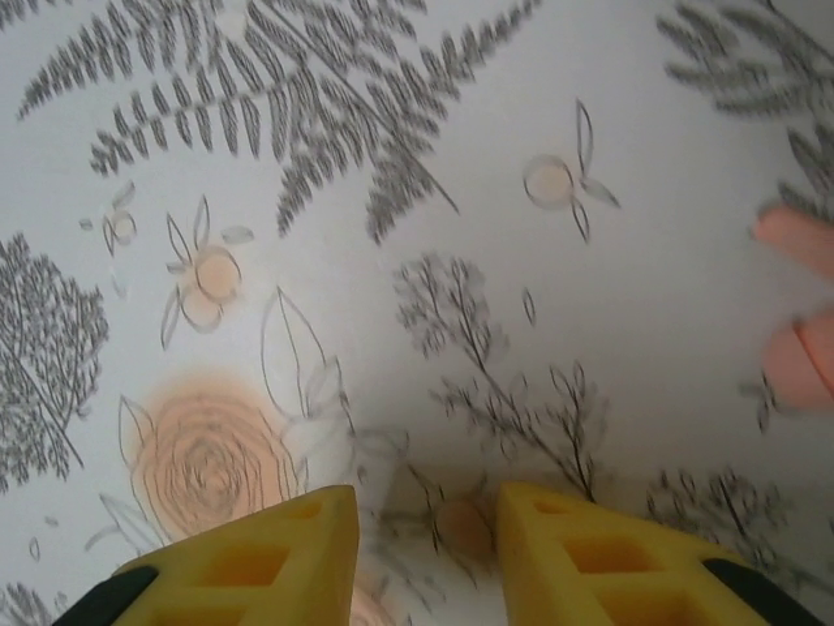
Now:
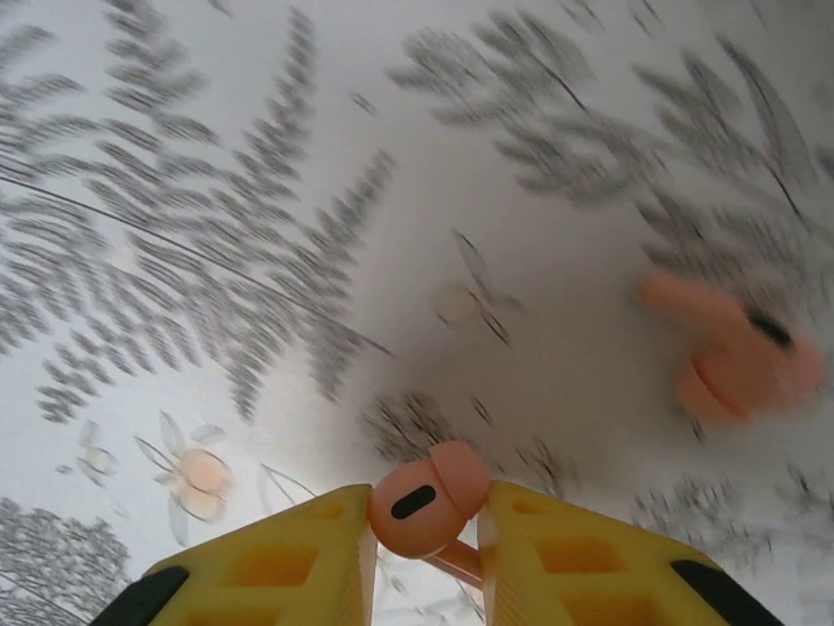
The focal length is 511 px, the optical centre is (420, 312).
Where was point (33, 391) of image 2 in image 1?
[92, 134]
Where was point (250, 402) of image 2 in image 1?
[293, 214]
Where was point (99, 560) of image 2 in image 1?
[79, 332]
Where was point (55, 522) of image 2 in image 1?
[54, 276]
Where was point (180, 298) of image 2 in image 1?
[270, 82]
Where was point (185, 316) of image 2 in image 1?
[268, 103]
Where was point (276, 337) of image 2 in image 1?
[348, 153]
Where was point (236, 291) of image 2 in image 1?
[327, 92]
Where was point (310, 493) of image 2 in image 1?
[313, 336]
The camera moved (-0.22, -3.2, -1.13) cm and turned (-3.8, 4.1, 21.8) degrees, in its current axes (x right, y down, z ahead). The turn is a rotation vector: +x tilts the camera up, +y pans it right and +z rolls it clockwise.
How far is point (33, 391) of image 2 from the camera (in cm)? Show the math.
Same point in image 1: (92, 134)
Lens distortion: small
Without the rotation = (92, 134) rotated by (3.8, -4.1, -21.8) degrees = (-22, 238)
Parallax in y = 238 - 391 = -153 px
Pixels from centre = 238 - 312 = -74 px
Depth = (focal length * move down - pixels from centre * move ahead) / parallax = (511 * (-3.2) - (-74) * (-1.13)) / (-153) = (-1635.2 - 83.62) / (-153) = -1718.82 / (-153) = 11.2 cm
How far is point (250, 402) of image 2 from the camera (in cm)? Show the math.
Same point in image 1: (293, 214)
Lens distortion: small
Without the rotation = (293, 214) rotated by (3.8, -4.1, -21.8) degrees = (217, 240)
Parallax in y = 240 - 402 = -162 px
Pixels from centre = 240 - 312 = -72 px
Depth = (focal length * move down - pixels from centre * move ahead) / parallax = (511 * (-3.2) - (-72) * (-1.13)) / (-162) = (-1635.2 - 81.36) / (-162) = -1716.56 / (-162) = 10.6 cm
